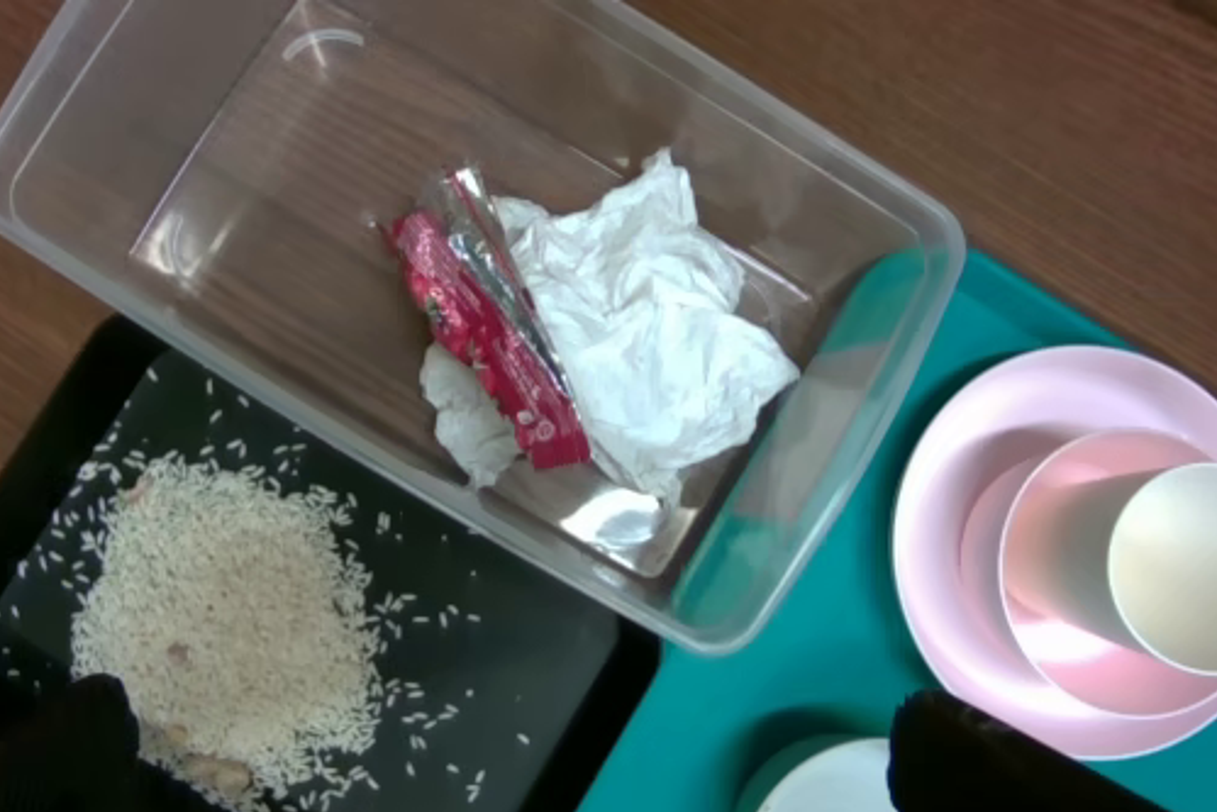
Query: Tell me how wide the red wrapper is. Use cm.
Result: 3.9
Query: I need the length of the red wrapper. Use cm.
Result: 12.2
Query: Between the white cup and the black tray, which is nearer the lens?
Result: white cup
